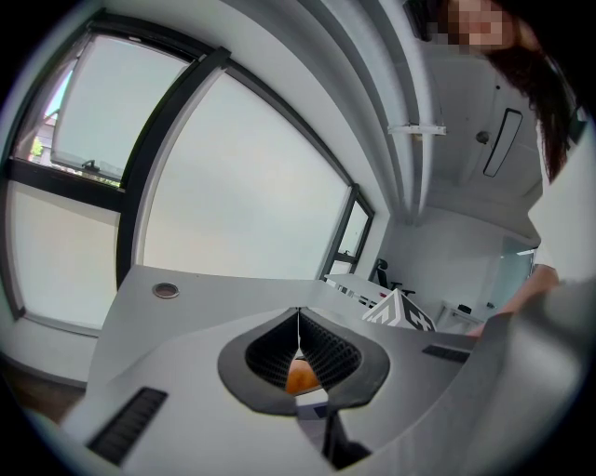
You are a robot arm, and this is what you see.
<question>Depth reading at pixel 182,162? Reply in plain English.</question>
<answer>The range from the camera to pixel 182,162 is 50.5 centimetres.</answer>
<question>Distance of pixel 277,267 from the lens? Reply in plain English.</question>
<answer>Relative to the camera, pixel 277,267 sits at a depth of 111.6 centimetres.</answer>
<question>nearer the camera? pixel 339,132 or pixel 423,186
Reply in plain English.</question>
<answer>In the comparison between pixel 339,132 and pixel 423,186, the closer to the camera is pixel 339,132.</answer>
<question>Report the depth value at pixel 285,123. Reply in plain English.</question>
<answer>The range from the camera to pixel 285,123 is 79.3 centimetres.</answer>
